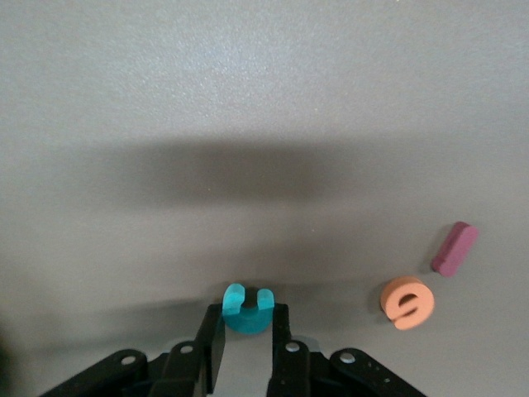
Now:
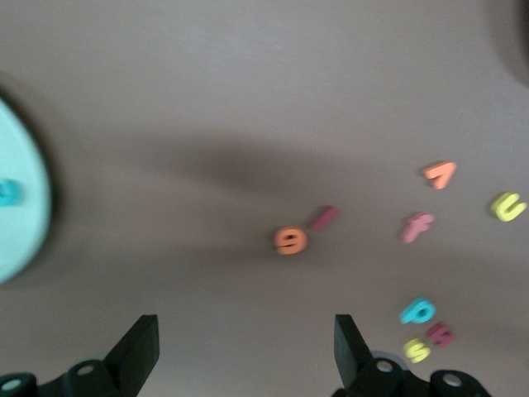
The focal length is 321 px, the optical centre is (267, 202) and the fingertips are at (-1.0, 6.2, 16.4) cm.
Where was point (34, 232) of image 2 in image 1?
out of view
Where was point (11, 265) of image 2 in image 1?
out of view
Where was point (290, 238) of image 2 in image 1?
[407, 301]
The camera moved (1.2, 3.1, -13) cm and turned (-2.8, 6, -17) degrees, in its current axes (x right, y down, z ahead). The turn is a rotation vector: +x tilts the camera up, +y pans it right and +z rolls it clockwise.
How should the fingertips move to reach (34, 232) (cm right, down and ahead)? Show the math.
Match in image 1: out of view, so can't triangulate
Depth ≈ 25.6 cm
Right of the camera ≈ -18.8 cm
Down from the camera ≈ 2.5 cm
From the fingertips = (right, down, depth) - fingertips = (-18.8, 2.5, 25.6) - (-1.0, 6.2, 16.4) = (-17.8, -3.7, 9.2) cm
Between the fingers? no
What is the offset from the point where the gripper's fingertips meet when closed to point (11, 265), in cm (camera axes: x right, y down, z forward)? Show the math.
Match in image 1: out of view, so can't triangulate
Depth ≈ 26.3 cm
Right of the camera = (x - centre x) × depth / focal length = (11 - 267) × 26.3 / 321 = -21.0 cm
Down from the camera = (y - centre y) × depth / focal length = (265 - 202) × 26.3 / 321 = 5.2 cm
From the fingertips = (right, down, depth) - fingertips = (-21.0, 5.2, 26.3) - (-1.0, 6.2, 16.4) = (-20.0, -1.0, 9.9) cm
Between the fingers? no
